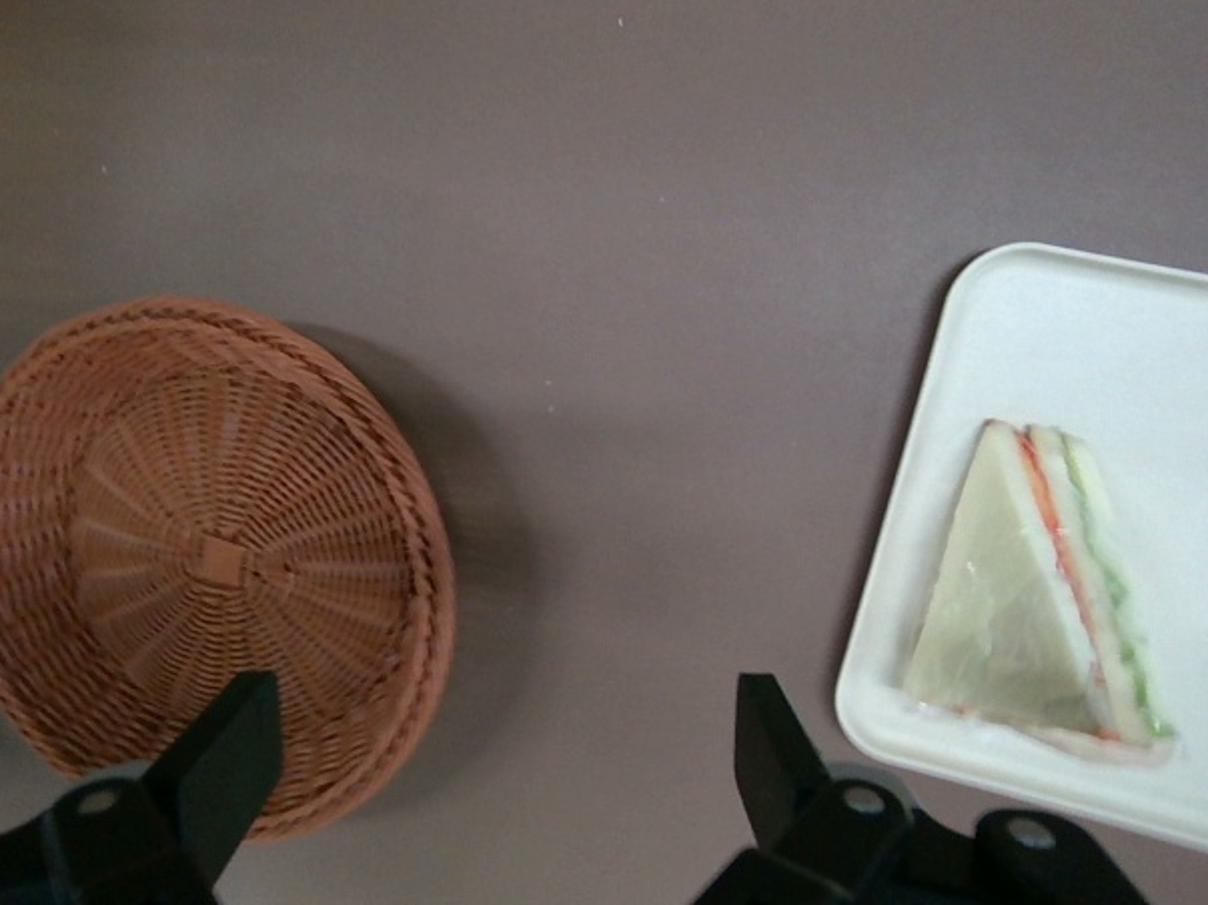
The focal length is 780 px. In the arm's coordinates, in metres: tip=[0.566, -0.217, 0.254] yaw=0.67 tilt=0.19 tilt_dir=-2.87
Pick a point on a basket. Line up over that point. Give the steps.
Basket: at (191, 505)
Going straight down, the gripper lands at: (632, 487)
Offset right in the picture ≈ -0.253 m
Offset up in the picture ≈ -0.012 m
Picture right, in the arm's axes = (cos(yaw), sin(yaw)) = (cos(0.67), sin(0.67)) = (0.784, 0.621)
Picture up, in the arm's axes = (-sin(yaw), cos(yaw)) = (-0.621, 0.784)
Move = offset right × picture right + offset up × picture up = -0.253 × (0.784, 0.621) + (-0.012) × (-0.621, 0.784) = (-0.191, -0.167) m
New position = tip + move = (0.566, -0.217) + (-0.191, -0.167) = (0.375, -0.384) m
Length of the move = √((-0.191)² + (-0.167)²) = 0.254 m
Lined up to begin with (within 0.02 m)? 0.254 ≥ 0.02, so no
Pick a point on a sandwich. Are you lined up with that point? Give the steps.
Sandwich: at (1032, 645)
Going straight down, the gripper lands at: (632, 487)
Offset right in the picture ≈ 0.176 m
Offset up in the picture ≈ -0.054 m
Picture right, in the arm's axes = (cos(yaw), sin(yaw)) = (cos(0.67), sin(0.67)) = (0.784, 0.621)
Picture up, in the arm's axes = (-sin(yaw), cos(yaw)) = (-0.621, 0.784)
Move = offset right × picture right + offset up × picture up = 0.176 × (0.784, 0.621) + (-0.054) × (-0.621, 0.784) = (0.172, 0.067) m
New position = tip + move = (0.566, -0.217) + (0.172, 0.067) = (0.738, -0.150) m
Length of the move = √(0.172² + 0.067²) = 0.185 m
Lined up (within 0.02 m)? 0.185 ≥ 0.02, so no
